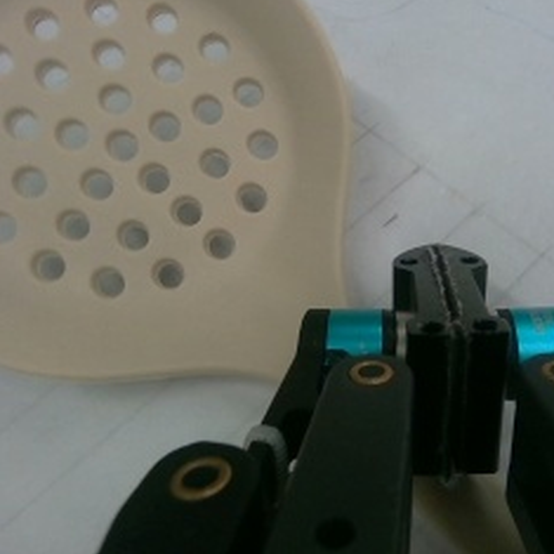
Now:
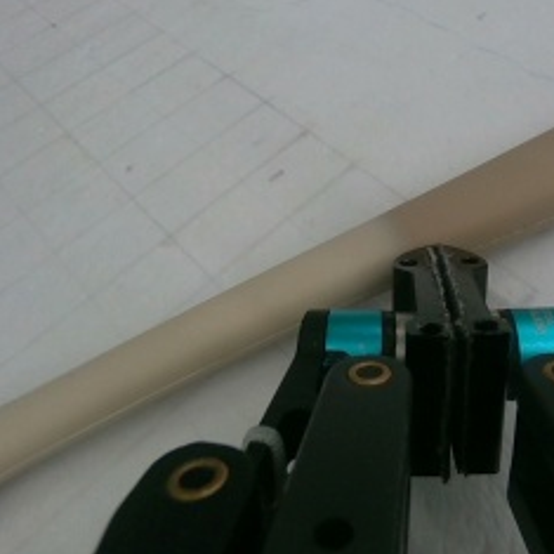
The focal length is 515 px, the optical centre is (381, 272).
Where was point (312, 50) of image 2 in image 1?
[417, 69]
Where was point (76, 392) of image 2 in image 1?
hidden
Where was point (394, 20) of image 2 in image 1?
[507, 32]
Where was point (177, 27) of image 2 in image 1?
hidden
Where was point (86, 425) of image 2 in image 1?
hidden
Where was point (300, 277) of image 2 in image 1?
hidden
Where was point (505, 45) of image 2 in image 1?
out of view
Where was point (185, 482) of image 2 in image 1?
on the gripper
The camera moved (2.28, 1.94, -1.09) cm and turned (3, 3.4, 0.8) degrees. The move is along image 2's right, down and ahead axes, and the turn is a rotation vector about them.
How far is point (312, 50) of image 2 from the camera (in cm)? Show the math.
Match in image 1: (417, 69)
Lens distortion: small
With the camera's turn undone = (417, 69) rotated by (-3, -3.4, -0.8) degrees = (383, 100)
Shift in x = 383 − 312 = 71 px
Pixels from centre = 383 − 381 = 2 px
Depth = (focal length × move right − pixels from centre × move ahead) / shift = (515 × 2.28 − 2 × (-1.09)) / 71 = (1174.2 − (-2.18)) / 71 = 1176.38 / 71 = 16.6 cm
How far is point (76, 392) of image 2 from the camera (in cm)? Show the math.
Match in image 1: hidden, so can't triangulate
Depth ≈ 9.1 cm
